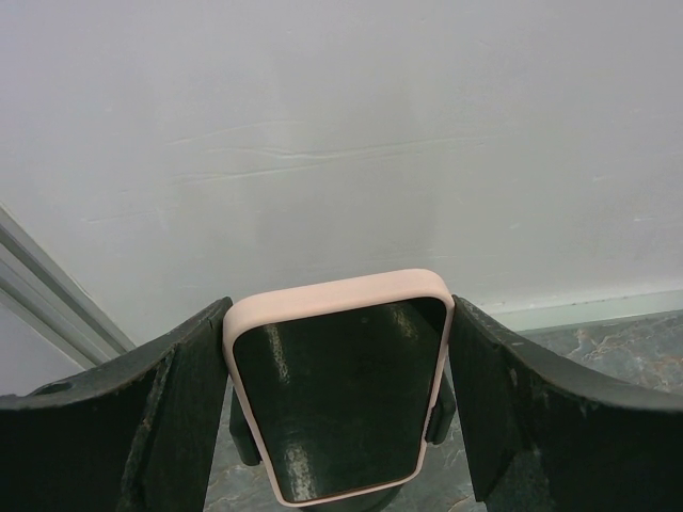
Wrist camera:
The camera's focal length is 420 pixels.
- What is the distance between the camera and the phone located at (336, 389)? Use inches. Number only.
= 6
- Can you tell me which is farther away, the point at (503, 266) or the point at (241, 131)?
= point at (503, 266)
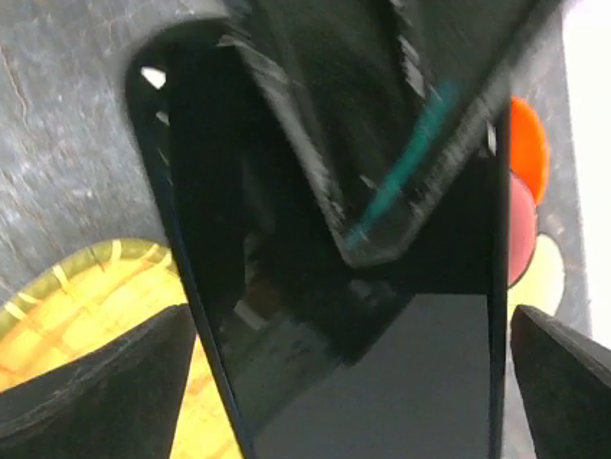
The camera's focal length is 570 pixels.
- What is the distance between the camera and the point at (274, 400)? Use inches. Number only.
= 6
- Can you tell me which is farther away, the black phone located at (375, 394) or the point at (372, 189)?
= black phone located at (375, 394)
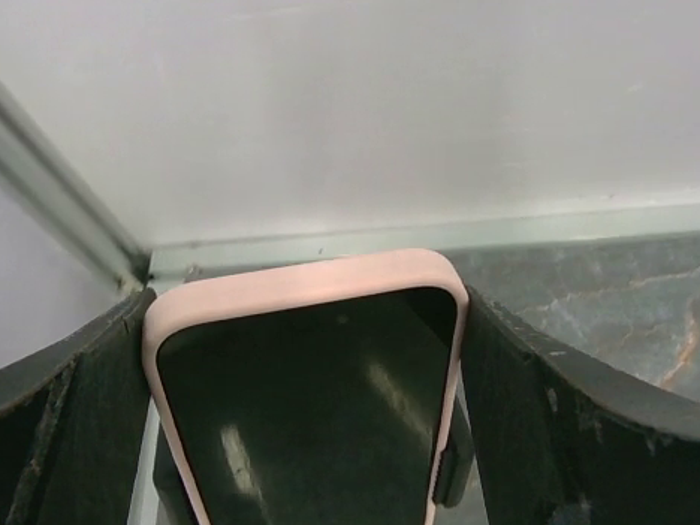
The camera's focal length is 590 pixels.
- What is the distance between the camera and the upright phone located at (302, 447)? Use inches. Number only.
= 6
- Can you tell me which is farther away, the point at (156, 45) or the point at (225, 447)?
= point at (156, 45)
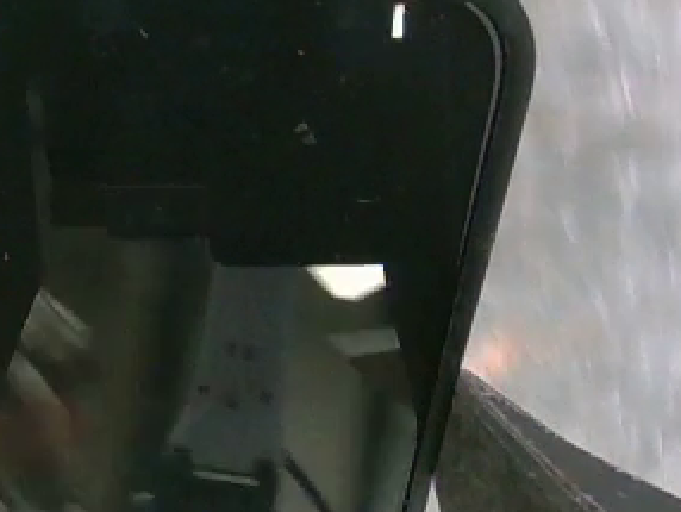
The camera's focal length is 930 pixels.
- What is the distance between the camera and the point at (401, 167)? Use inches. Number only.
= 5
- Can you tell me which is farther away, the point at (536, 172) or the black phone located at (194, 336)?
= point at (536, 172)
